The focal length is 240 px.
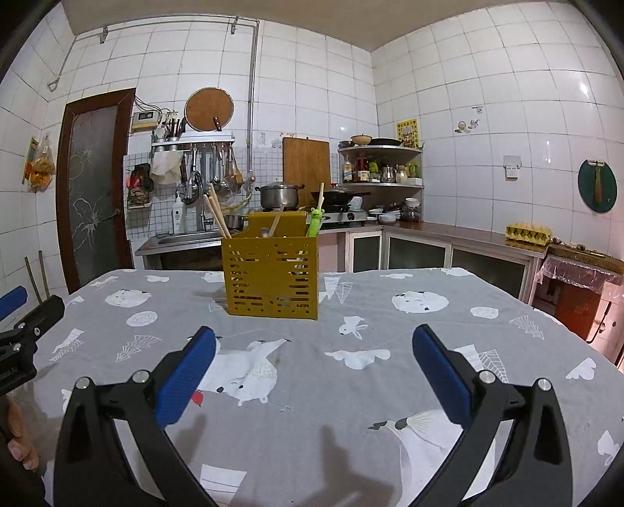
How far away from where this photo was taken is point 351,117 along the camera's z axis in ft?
6.666

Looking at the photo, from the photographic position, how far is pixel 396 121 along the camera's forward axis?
1995mm

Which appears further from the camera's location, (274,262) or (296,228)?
(296,228)

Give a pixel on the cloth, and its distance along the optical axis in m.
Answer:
(389, 390), 0.210 m

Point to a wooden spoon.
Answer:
(274, 224)

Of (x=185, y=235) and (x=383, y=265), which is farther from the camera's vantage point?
(x=383, y=265)

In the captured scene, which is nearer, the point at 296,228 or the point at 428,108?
the point at 296,228

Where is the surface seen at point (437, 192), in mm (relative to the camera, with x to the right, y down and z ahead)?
(1053, -539, 1783)

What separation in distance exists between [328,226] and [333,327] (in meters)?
1.183

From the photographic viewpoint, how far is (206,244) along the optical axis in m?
1.073

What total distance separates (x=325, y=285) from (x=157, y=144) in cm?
149.0

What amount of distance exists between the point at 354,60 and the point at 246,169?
68.96 inches

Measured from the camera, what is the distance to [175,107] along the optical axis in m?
1.278

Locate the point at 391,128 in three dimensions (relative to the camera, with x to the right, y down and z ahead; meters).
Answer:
(0.786, -1.275, 2.063)

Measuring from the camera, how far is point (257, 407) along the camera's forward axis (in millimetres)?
192

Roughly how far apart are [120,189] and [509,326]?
6.510 feet

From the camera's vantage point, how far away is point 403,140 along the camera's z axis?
1.983 metres

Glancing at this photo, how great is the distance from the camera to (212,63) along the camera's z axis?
130.8 cm

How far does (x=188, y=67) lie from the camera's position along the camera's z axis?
4.009 ft

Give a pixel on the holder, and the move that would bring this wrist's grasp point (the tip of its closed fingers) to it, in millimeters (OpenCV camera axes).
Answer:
(271, 275), offset (-65, -7, 238)

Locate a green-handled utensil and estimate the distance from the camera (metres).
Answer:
[315, 222], 0.406 metres
